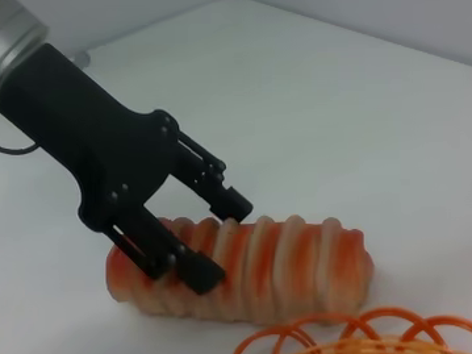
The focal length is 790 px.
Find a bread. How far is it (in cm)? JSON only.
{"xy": [287, 254], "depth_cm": 41.1}
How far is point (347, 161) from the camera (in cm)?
55.5
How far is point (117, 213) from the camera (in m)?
0.379
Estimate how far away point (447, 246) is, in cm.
44.3
